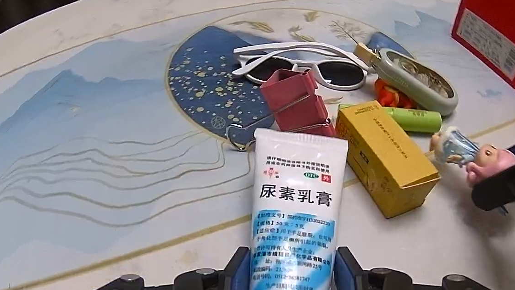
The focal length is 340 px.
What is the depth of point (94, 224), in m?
0.19
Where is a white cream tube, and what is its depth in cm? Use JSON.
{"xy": [291, 207], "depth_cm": 15.1}
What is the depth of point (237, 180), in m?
0.22
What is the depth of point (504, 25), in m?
0.31
